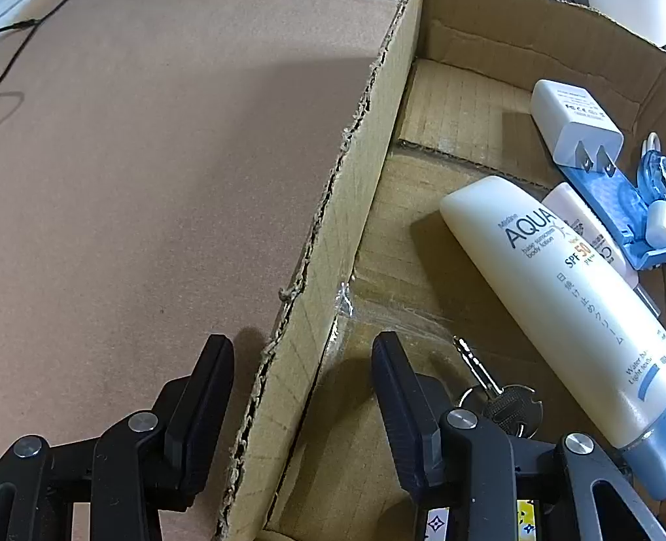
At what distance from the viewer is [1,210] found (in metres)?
0.15

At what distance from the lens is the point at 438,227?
0.16 m

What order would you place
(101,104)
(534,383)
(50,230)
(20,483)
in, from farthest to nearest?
(101,104), (50,230), (534,383), (20,483)

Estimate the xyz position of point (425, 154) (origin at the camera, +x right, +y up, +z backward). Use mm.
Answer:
(42, 52, -172)

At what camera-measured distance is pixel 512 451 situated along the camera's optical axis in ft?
0.23

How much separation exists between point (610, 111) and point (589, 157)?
82 mm

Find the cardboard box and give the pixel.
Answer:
(359, 172)

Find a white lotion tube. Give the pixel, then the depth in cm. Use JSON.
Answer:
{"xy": [574, 315], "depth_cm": 11.2}

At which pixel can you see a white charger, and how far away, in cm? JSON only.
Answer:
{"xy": [574, 120], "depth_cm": 14.6}

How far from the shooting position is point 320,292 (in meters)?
0.10

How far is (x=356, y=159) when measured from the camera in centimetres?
10.6

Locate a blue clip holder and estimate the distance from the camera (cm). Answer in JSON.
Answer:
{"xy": [633, 205], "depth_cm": 14.0}

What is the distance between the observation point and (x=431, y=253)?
15.0cm

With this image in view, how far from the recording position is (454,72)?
20.1cm

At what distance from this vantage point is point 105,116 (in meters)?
0.18

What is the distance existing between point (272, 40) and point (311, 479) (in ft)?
0.75

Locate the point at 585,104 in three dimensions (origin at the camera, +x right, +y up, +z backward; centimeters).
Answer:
(12.4, 7.7, -15.5)

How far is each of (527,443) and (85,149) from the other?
0.716ft

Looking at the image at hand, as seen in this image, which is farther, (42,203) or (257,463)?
(42,203)

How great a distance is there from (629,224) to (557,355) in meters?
0.07

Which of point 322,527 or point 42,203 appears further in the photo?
point 42,203
